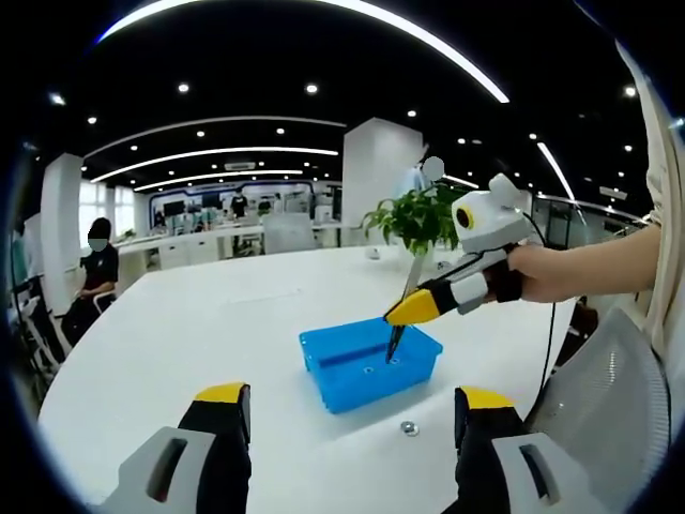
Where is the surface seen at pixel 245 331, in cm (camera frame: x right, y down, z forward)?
(-21.4, 10.2, 39.4)

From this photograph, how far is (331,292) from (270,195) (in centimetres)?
479.2

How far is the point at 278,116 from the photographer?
2.821m

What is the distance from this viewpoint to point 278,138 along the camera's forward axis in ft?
12.513

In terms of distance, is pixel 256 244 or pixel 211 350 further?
pixel 256 244

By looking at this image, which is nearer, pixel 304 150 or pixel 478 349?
pixel 478 349

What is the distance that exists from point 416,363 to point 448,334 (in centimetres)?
17.7

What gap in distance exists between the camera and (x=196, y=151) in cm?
316.4

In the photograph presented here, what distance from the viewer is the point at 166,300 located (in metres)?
0.493

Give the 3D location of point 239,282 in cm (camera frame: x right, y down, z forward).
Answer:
(-38.0, 1.1, 67.0)

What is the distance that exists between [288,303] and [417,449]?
1.438 feet

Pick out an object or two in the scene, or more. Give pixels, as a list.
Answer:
- container (353, 374)

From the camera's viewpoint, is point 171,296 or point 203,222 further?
point 203,222

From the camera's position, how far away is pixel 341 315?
0.484 metres

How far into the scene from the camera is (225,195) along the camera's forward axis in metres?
4.252

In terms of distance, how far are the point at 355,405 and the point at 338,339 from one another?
111 millimetres

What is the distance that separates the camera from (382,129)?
9.027ft

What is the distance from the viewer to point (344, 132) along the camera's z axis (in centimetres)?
361.0
